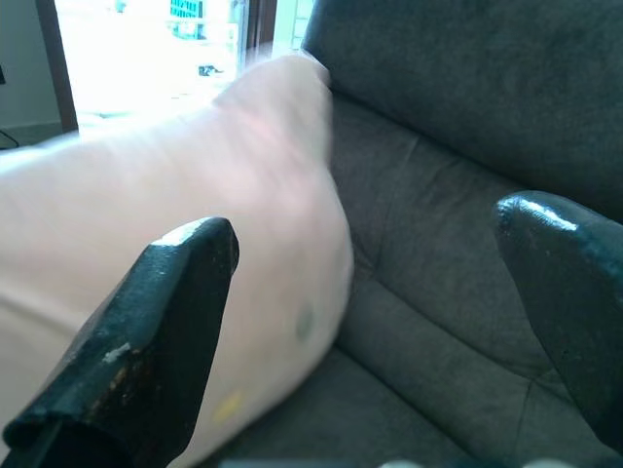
**Camera-to-surface at 503,133 range? Answer in a sentence.**
It's 42.3 cm away.

**Identify the one closer to the camera: the surface at 611,98 or the surface at 407,254. Tell me briefly.**
Should be the surface at 611,98.

**Estimate the distance from the camera to the surface at 244,157. Tell me briefly.**
32.6 cm.

**Quick one: depth of the surface at 154,264? Tell me briefly.**
7.0 cm, roughly.

**From where the camera stands, is the surface at 67,197 or the surface at 548,113 closer? Answer in a sentence.**
The surface at 67,197 is closer to the camera.

**How far do you reckon the surface at 548,113 is from the surface at 407,254? Answer in a sentence.**
It's about 21.2 cm.

**how far is it the surface at 244,157 to the surface at 611,98
Tell me briefly.**
About 33.8 cm.

**What distance separates the surface at 503,133 from the surface at 154,264? Tell me briefly.**
Around 43.9 cm.

